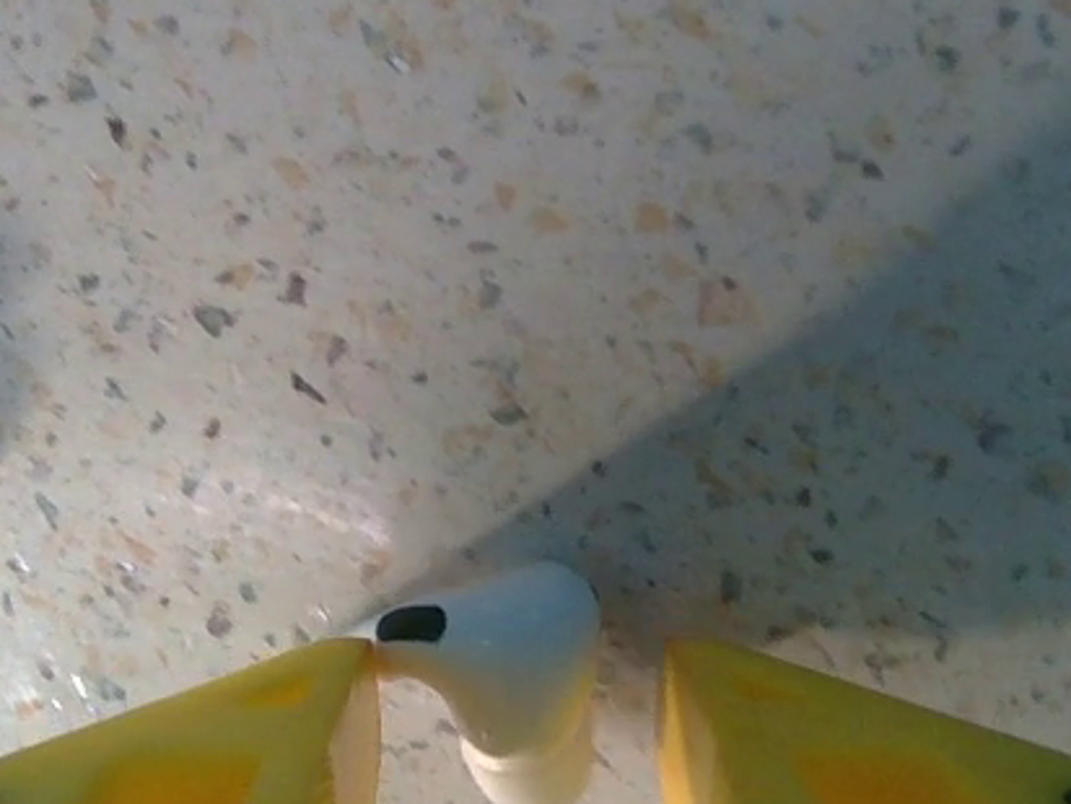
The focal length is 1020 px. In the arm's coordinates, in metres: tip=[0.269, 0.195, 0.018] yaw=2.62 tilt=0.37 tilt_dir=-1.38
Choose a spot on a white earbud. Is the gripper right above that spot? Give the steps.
White earbud: at (504, 673)
Spot straight below the gripper: (516, 691)
Error right in the image ≈ -0.001 m
Error up in the image ≈ 0.004 m
Image right, in the arm's axes = (cos(yaw), sin(yaw)) = (cos(2.62), sin(2.62)) = (-0.867, 0.498)
Image up, in the arm's axes = (-sin(yaw), cos(yaw)) = (-0.498, -0.867)
Move = error right × image right + error up × image up = -0.001 × (-0.867, 0.498) + 0.004 × (-0.498, -0.867) = (-0.001, -0.004) m
Goal = tip + move = (0.269, 0.195) + (-0.001, -0.004) = (0.268, 0.191) m
Length of the move = √((-0.001)² + (-0.004)²) = 0.004 m
Lined up (within 0.02 m)? 0.004 < 0.02, so yes
